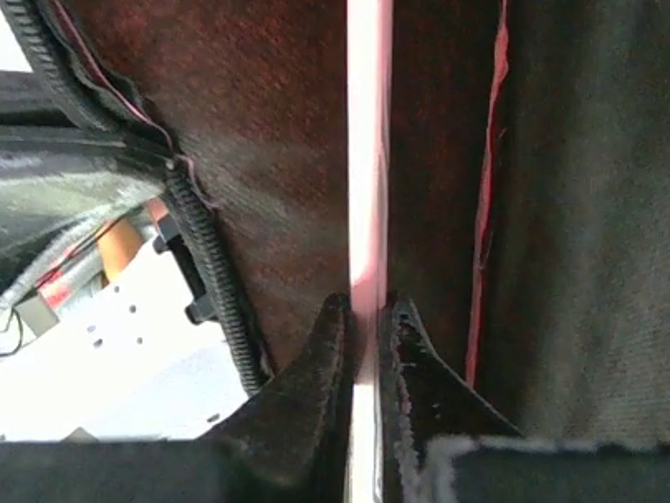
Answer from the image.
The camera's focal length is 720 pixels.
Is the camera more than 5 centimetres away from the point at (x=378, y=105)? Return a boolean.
true
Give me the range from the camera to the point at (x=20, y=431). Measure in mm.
Around 429 millimetres.
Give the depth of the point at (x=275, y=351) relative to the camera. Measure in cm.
About 18.1 centimetres from the camera.
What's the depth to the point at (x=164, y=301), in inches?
About 16.1 inches.
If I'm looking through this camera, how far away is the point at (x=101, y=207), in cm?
Estimated at 13.3 centimetres.
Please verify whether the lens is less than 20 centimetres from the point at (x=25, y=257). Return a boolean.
true
